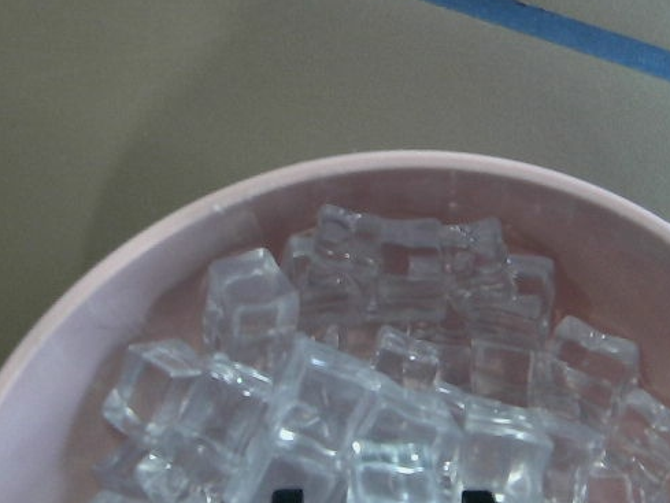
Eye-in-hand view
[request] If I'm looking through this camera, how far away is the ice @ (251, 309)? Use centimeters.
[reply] Roughly 18.2 cm
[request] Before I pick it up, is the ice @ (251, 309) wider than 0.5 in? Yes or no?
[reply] Yes
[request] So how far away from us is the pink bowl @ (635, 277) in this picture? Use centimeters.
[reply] Roughly 15.8 cm
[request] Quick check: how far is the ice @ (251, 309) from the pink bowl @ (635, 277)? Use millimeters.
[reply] Roughly 102 mm
